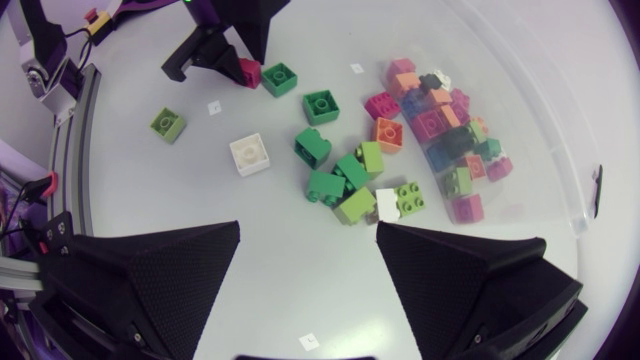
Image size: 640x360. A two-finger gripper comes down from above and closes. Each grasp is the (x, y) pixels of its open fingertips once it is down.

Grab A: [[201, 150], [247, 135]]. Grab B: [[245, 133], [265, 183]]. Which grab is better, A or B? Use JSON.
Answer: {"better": "B", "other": "misses"}

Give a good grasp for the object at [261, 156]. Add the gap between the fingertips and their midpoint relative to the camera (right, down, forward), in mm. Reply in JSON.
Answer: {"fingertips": [[227, 167], [275, 149]], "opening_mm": 53, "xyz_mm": [-62, -10, 230]}

